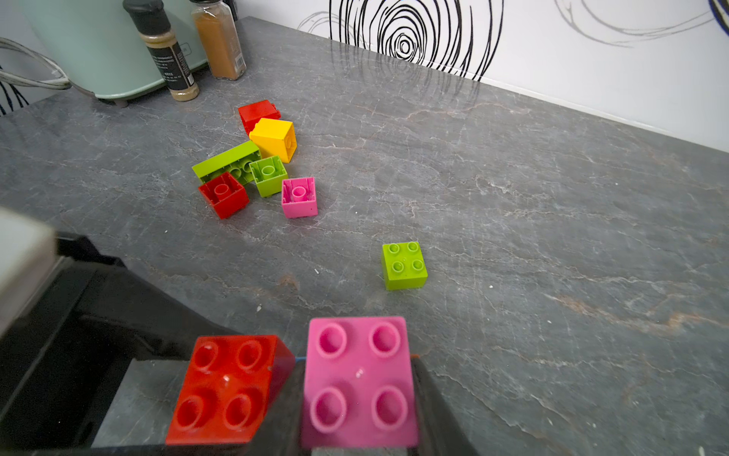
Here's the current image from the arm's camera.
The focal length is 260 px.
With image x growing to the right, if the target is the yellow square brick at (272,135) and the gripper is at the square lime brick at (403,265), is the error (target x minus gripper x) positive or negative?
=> negative
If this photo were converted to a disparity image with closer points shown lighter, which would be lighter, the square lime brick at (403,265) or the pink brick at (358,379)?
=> the pink brick
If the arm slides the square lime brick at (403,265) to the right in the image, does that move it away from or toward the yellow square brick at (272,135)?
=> away from
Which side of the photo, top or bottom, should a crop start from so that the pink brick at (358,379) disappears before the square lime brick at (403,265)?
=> bottom
